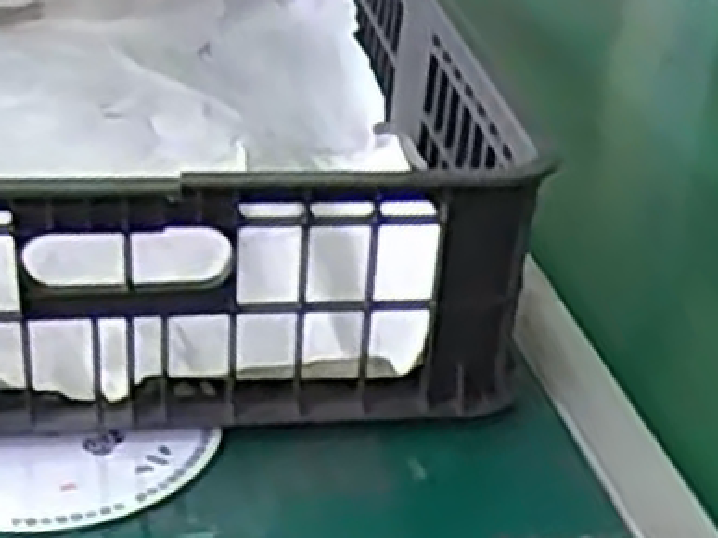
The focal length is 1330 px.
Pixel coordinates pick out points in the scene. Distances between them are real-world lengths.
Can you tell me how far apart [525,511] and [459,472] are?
0.131 feet

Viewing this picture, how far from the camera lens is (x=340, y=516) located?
0.601m

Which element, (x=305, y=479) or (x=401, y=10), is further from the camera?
(x=401, y=10)

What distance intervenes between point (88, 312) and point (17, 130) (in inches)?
15.42

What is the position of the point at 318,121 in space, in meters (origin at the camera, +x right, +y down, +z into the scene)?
(-0.032, -0.115, 1.049)

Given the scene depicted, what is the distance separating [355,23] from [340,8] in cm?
1.7

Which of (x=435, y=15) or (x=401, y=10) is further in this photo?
(x=401, y=10)

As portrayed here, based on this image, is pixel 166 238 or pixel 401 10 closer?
pixel 166 238

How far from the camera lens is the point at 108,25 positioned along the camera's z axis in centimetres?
108.1

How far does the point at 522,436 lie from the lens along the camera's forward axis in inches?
26.35

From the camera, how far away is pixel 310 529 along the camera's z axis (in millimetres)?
594

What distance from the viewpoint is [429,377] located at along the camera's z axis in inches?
26.84

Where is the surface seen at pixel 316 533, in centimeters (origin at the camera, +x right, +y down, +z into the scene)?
(-1.9, 11.8, 59.2)

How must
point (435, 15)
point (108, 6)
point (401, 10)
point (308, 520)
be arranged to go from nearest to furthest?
point (308, 520) → point (435, 15) → point (401, 10) → point (108, 6)

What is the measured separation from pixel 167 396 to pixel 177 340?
0.039 m

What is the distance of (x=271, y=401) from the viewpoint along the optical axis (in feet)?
2.173

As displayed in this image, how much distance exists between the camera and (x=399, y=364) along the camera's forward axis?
66.7 centimetres

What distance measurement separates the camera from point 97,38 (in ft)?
3.481

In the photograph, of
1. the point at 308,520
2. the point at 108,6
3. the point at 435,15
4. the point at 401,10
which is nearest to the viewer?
the point at 308,520

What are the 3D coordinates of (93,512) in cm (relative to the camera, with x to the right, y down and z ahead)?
(-11.9, 10.9, 58.9)

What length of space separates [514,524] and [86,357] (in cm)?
22.4

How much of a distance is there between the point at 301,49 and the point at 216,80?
71 mm

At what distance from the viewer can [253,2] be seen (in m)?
1.089
